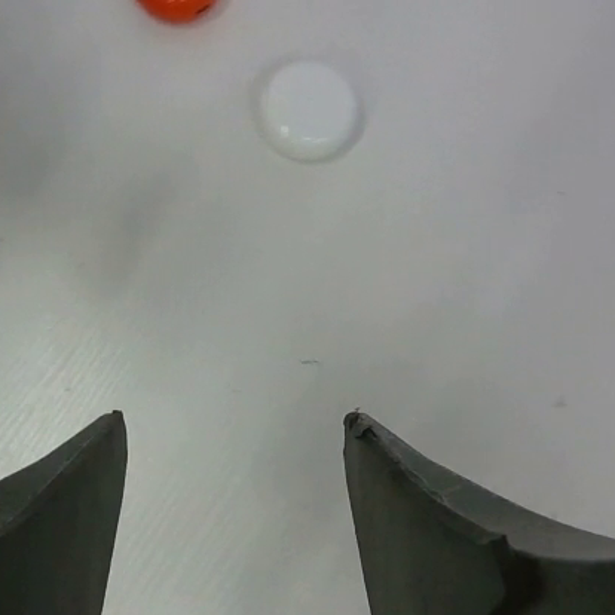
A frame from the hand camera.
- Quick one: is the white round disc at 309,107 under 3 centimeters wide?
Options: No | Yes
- No
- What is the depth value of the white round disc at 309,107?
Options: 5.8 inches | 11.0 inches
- 11.0 inches
